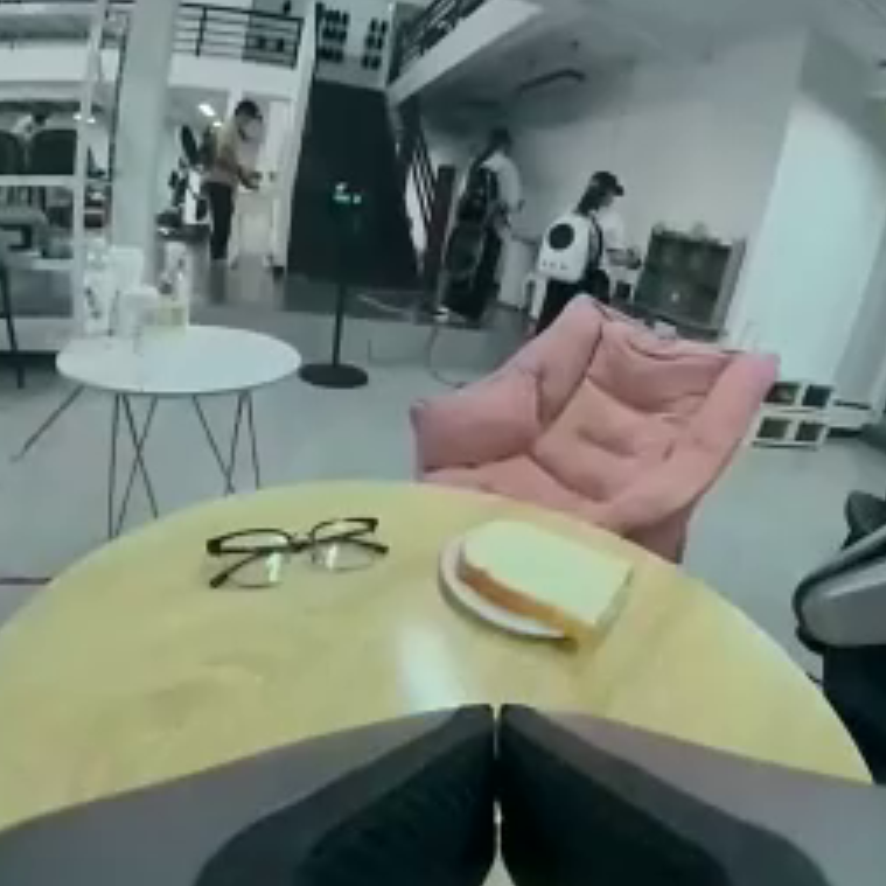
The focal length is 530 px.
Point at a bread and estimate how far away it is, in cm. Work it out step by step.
Location: (530, 572)
Opposite edges: (463, 548), (617, 605)
Span in the image = sqrt((617 - 463)^2 + (605 - 548)^2) = 164 px
True span: about 13.1 cm
Distance = focal length * true span / span in the image = 530 * 13.1 / 164 = 42.3 cm
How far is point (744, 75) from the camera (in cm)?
305.2
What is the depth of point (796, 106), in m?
2.812
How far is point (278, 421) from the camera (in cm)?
242.7
